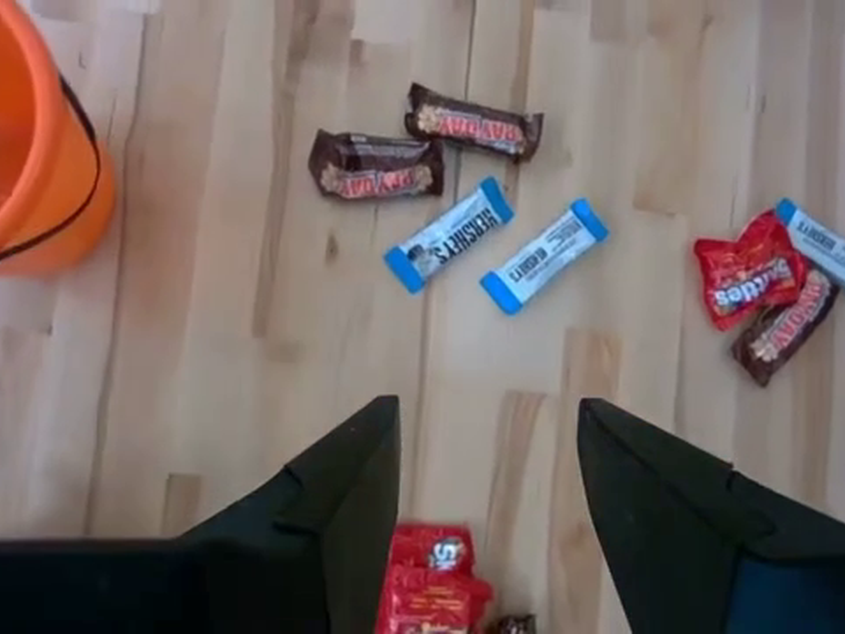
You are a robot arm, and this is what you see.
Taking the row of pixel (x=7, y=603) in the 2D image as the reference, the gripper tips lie above it.
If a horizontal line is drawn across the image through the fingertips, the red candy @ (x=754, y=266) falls above it.
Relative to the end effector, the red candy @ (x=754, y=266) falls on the right.
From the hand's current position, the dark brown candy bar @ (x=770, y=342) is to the right.
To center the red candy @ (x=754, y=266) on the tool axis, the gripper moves 21.3 centimeters to the right and 4.5 centimeters down.
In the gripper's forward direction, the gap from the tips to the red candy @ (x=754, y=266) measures 29.9 centimeters.
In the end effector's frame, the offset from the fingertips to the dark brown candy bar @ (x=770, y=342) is 22.6 centimeters to the right, 9.7 centimeters down and 28.2 centimeters forward.
